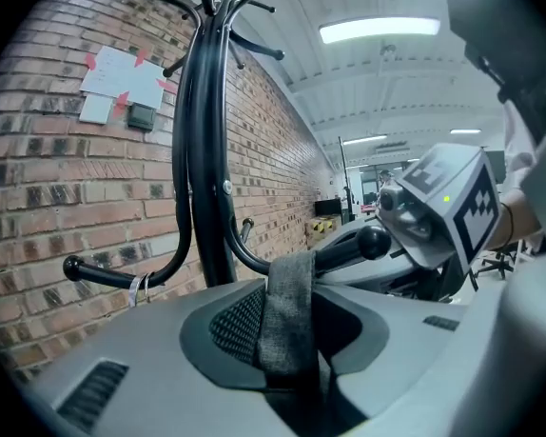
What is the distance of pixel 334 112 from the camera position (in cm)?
239.2

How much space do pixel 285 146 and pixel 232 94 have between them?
742 mm

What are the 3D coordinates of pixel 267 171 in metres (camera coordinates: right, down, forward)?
(-0.039, -0.332, 0.990)

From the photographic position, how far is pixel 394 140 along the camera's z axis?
9.193 ft

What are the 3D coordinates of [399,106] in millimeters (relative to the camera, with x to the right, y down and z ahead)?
(2644, -2377, 1882)

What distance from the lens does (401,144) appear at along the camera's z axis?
2783mm

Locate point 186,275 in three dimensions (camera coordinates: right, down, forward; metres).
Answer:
(-0.309, 0.206, 0.461)

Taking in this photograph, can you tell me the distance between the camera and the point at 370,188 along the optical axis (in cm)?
329.9

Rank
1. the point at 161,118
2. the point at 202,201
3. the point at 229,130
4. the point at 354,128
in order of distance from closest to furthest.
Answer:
the point at 202,201
the point at 161,118
the point at 229,130
the point at 354,128

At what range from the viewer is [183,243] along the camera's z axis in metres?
0.118

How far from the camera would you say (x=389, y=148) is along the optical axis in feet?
9.697

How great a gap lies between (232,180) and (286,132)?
3.421 ft

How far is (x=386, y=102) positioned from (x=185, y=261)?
150.07 inches

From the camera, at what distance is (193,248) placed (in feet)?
1.638

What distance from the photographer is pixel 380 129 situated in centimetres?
268.6

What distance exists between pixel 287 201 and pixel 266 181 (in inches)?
13.97

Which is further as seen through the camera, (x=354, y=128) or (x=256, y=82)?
(x=354, y=128)

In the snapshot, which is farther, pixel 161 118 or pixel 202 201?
pixel 161 118

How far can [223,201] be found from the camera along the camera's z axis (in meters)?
0.117

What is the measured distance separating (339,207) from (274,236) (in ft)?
4.523

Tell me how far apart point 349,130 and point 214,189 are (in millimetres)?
3948

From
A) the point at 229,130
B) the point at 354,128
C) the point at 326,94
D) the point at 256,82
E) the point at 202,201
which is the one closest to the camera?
the point at 202,201

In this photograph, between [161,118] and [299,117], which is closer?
[161,118]
